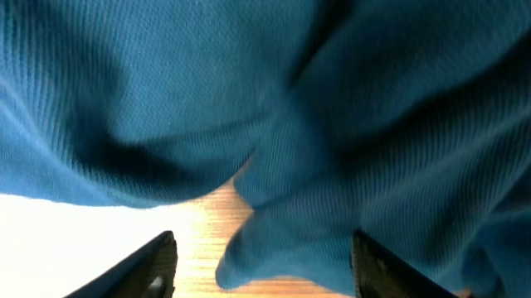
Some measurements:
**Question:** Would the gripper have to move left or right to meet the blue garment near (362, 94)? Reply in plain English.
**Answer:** Relative to my fingers, the blue garment near (362, 94) is on my right.

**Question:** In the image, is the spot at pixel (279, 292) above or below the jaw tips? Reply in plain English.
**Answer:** The spot at pixel (279, 292) appears below the jaw tips in the image.

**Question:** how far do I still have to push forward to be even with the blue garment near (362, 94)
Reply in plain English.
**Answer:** Along where the gripper points, the separation between its tips and the blue garment near (362, 94) is 31 mm.

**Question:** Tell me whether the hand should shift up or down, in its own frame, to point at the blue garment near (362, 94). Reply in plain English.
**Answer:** In the gripper's own frame, the vertical direction toward the blue garment near (362, 94) is up.

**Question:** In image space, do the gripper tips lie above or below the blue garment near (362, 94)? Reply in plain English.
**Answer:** In the 2D image, the gripper tips are below the blue garment near (362, 94).

